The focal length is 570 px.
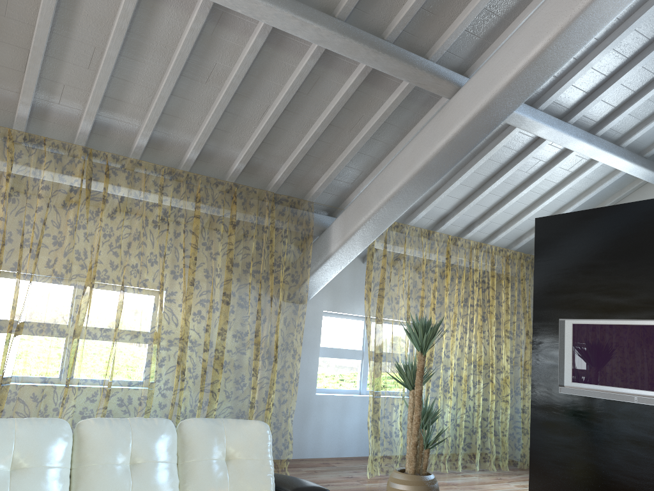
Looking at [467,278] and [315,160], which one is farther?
[467,278]

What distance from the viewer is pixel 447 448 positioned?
12.0 meters

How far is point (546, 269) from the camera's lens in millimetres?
5285

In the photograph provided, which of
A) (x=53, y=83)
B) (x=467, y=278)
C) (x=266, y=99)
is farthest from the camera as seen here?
(x=467, y=278)

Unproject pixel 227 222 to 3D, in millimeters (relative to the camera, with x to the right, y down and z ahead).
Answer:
(-1896, -445, 10810)

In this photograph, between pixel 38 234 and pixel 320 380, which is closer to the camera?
pixel 320 380

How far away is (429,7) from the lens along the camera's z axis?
4.00m

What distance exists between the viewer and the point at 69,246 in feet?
31.2

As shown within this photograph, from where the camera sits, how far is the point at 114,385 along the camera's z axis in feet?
30.8

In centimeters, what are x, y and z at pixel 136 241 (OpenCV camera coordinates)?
(-336, -7, 1002)

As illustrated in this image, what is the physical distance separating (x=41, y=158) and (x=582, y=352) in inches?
346

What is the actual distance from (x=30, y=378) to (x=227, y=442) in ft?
24.7

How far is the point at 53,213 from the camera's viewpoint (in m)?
9.86

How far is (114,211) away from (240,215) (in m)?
2.23

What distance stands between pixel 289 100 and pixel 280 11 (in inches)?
37.5

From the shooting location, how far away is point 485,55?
441cm

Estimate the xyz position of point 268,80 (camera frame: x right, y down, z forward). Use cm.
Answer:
(-44, -126, 431)

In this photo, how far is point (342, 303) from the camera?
6585 millimetres

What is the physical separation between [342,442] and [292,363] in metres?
4.36

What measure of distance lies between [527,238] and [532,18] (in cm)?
360

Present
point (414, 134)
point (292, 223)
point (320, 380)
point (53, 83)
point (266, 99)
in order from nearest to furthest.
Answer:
1. point (53, 83)
2. point (266, 99)
3. point (414, 134)
4. point (320, 380)
5. point (292, 223)

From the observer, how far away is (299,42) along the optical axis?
4071 millimetres
